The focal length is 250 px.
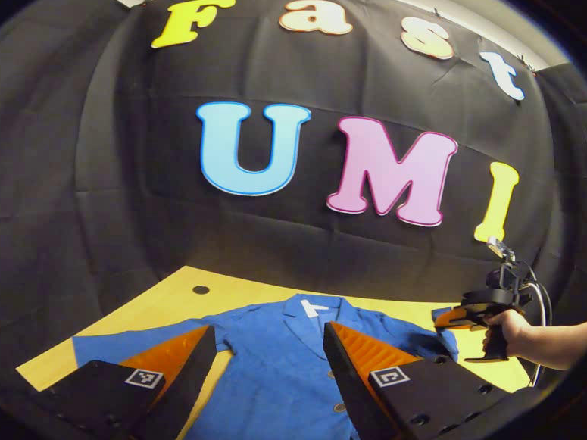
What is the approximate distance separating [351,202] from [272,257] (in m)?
0.286

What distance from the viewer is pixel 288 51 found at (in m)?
0.493

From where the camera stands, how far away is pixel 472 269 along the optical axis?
0.555 metres

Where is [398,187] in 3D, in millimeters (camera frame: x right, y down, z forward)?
(273, -95, 583)

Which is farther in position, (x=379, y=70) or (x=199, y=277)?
(x=199, y=277)

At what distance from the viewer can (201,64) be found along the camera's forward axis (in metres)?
0.519

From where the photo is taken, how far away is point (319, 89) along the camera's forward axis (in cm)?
52.5

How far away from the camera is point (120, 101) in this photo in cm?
55.2

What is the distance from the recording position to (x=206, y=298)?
1.839ft

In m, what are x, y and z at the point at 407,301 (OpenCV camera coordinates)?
(0.375, 0.294, 0.678)

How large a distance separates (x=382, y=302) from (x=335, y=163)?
0.484 metres

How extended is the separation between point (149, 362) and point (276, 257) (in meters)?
0.619

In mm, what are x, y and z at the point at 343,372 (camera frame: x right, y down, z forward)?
(24, 76, 85)

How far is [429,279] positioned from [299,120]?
24.82 inches

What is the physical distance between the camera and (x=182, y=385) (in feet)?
0.214

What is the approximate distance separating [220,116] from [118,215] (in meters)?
0.506

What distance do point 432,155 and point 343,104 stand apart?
0.900 feet

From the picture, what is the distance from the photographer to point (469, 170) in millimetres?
530

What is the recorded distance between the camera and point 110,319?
0.365 m
